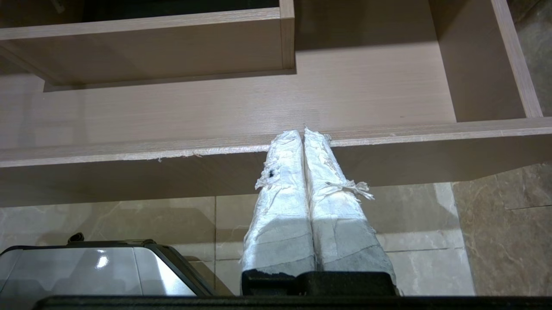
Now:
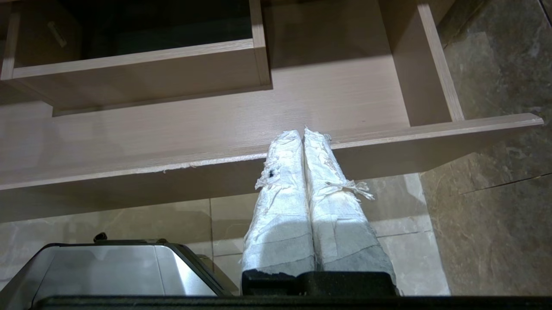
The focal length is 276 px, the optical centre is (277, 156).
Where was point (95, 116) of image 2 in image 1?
[91, 94]
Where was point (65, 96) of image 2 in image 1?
[57, 68]
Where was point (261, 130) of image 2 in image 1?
[280, 120]
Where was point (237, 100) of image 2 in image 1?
[254, 84]
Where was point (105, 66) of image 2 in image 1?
[101, 32]
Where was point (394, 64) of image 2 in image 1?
[440, 52]
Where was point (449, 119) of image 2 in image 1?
[522, 116]
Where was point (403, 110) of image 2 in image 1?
[449, 106]
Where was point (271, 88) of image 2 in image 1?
[294, 72]
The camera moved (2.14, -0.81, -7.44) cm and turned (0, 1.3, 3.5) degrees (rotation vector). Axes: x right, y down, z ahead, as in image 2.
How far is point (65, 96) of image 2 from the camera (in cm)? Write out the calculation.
Same point in image 1: (57, 68)
Lens distortion: small
Without the rotation = (57, 68) rotated by (0, -1.3, -3.5) degrees = (41, 80)
Parallax in x = 41 - 65 = -24 px
Pixels from centre = 41 - 277 = -236 px
Depth = (focal length * move right - pixels from centre * move ahead) / parallax = (276 * 2.14 - (-236) * (-7.44)) / (-24) = (590.64 - 1755.84) / (-24) = -1165.2 / (-24) = 48.6 cm
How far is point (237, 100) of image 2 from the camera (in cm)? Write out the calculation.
Same point in image 1: (254, 84)
Lens distortion: small
Without the rotation = (254, 84) rotated by (0, -1.3, -3.5) degrees = (243, 86)
Parallax in y = 86 - 100 = -14 px
Pixels from centre = 86 - 156 = -70 px
Depth = (focal length * move down - pixels from centre * move ahead) / parallax = (276 * (-0.81) - (-70) * (-7.44)) / (-14) = (-223.56 - 520.8) / (-14) = -744.36 / (-14) = 53.2 cm
